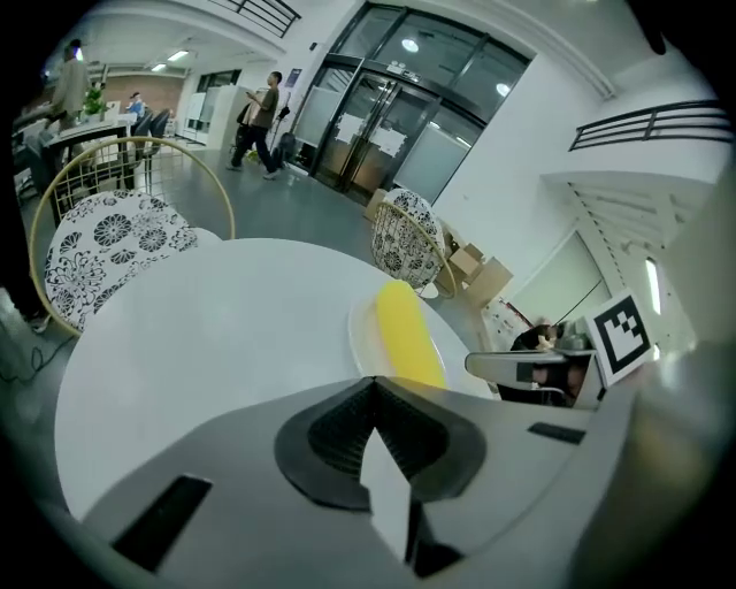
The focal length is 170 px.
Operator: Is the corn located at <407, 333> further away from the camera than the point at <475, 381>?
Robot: No.
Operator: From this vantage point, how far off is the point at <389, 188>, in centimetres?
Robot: Close to 299.9 cm.
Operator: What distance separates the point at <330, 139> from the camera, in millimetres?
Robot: Depth: 2688 mm.
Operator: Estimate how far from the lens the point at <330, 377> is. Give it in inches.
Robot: The point at <330, 377> sits about 6.0 in away.
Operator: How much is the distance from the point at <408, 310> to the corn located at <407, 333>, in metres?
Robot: Straight line: 0.027 m.
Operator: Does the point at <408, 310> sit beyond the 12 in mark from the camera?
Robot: No.
